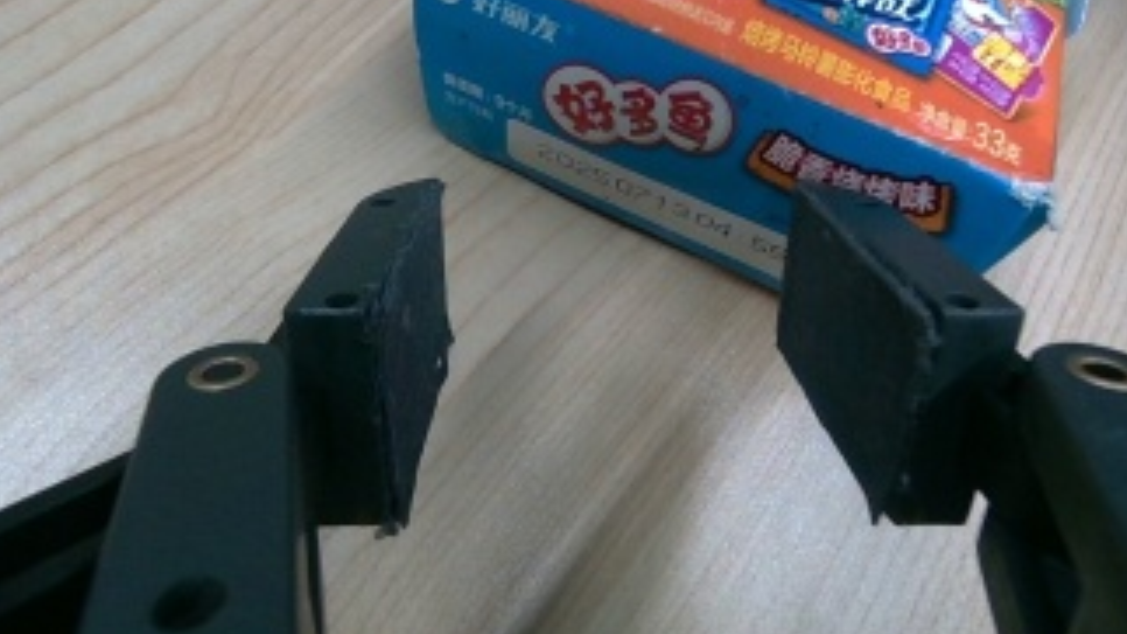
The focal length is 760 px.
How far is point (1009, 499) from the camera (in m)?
0.07
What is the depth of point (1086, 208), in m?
0.15
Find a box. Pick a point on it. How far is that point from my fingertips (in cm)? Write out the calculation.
Where the fingertips would meet: at (631, 276), depth ~ 11.2 cm
Box: at (750, 19), depth ~ 10.1 cm
Ahead = object depth - fingertip depth = 10.1 - 11.2 = -1.1 cm
Right of the fingertips ~ 1.5 cm
Down from the fingertips ~ -3.4 cm
Total distance = sqrt(ahead**2 + right**2 + down**2) = sqrt((-1.1)**2 + 1.5**2 + (-3.4)**2) = 3.9 cm
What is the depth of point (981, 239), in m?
0.10
